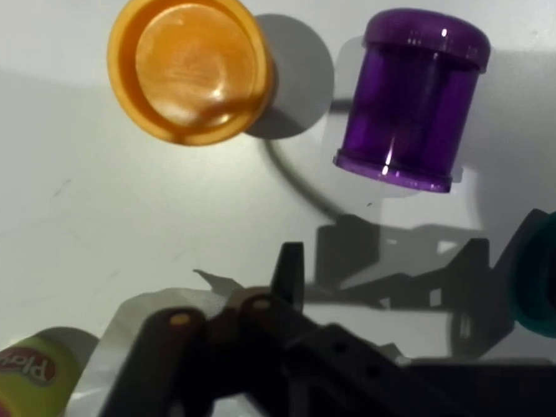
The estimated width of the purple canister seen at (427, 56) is 4.0 centimetres.
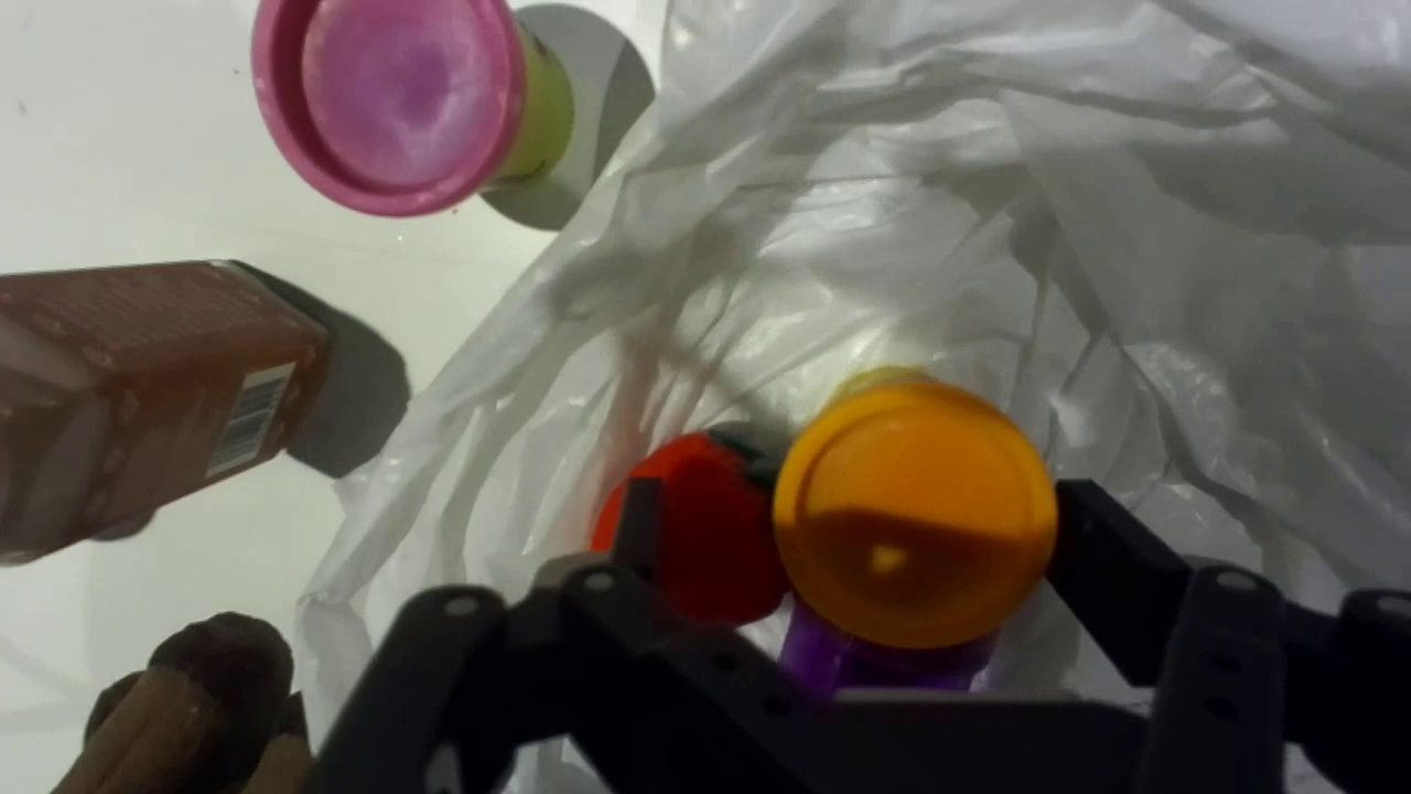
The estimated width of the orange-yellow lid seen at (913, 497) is 5.0 centimetres.
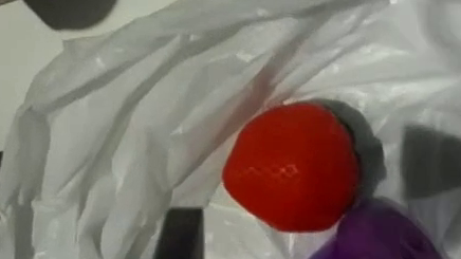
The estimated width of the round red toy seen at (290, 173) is 4.5 centimetres.
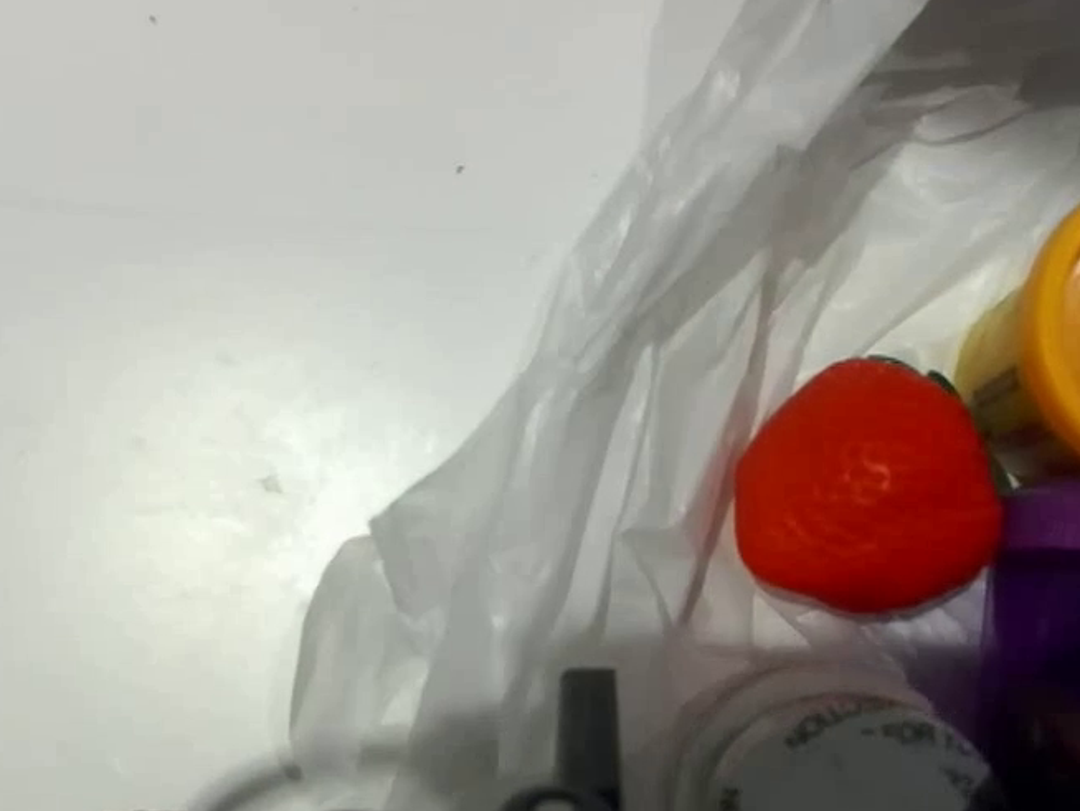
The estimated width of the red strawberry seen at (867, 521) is 4.3 centimetres.
